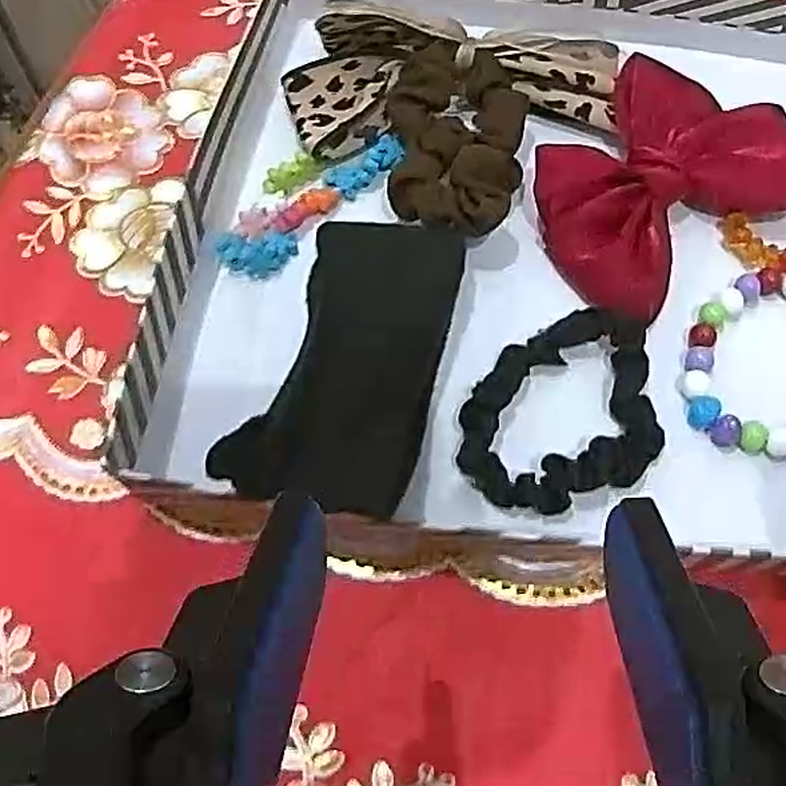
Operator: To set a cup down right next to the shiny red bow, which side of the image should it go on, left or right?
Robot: right
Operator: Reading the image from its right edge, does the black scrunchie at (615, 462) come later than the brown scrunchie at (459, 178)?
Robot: no
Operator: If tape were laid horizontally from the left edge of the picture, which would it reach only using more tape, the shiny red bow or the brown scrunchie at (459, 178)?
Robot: the shiny red bow
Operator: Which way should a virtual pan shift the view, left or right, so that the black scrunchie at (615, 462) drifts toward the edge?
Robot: left
